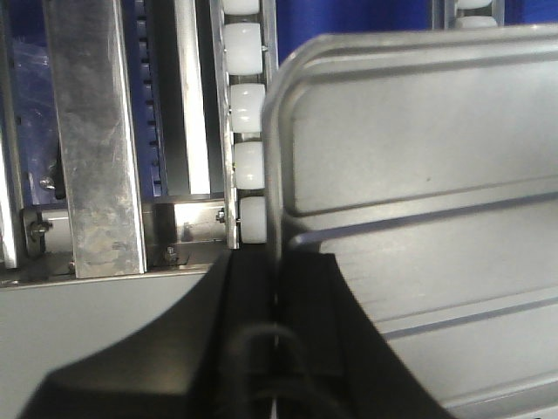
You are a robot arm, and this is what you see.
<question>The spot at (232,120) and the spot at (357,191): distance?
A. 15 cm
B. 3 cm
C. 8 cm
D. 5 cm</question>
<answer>A</answer>
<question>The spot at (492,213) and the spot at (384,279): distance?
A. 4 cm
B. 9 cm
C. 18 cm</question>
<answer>A</answer>
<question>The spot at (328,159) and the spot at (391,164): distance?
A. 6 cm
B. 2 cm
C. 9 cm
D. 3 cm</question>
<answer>B</answer>
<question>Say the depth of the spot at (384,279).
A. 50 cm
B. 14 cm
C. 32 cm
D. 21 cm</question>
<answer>B</answer>
